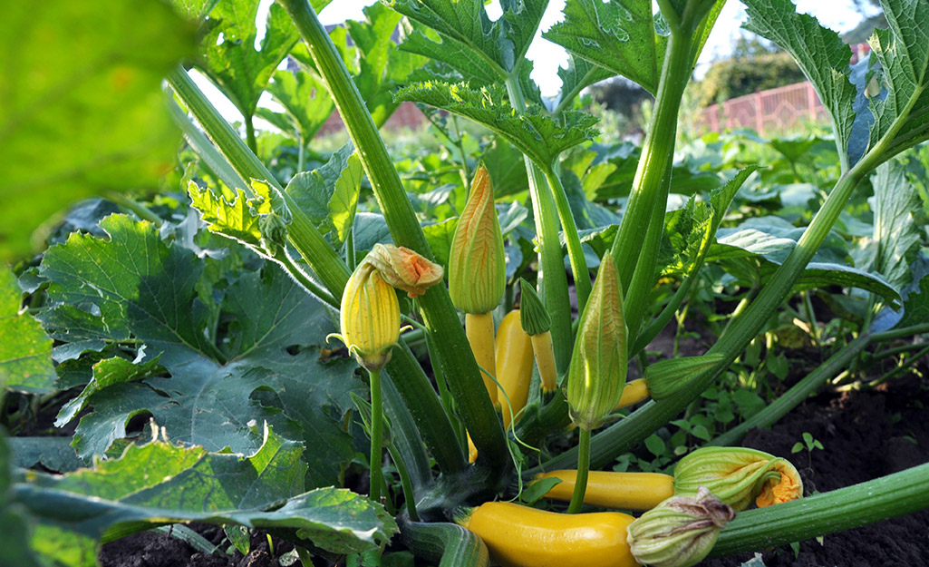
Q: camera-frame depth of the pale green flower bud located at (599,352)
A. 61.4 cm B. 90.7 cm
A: A. 61.4 cm
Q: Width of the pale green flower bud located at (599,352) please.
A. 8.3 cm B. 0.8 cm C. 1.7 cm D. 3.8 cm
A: D. 3.8 cm
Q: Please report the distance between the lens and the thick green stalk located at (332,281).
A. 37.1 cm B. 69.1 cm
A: B. 69.1 cm
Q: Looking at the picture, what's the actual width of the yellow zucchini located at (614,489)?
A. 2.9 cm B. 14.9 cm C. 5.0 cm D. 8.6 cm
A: A. 2.9 cm
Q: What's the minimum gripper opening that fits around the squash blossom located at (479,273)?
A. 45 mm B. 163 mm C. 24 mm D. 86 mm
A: A. 45 mm
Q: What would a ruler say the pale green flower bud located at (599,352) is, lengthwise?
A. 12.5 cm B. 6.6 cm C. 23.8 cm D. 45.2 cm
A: A. 12.5 cm
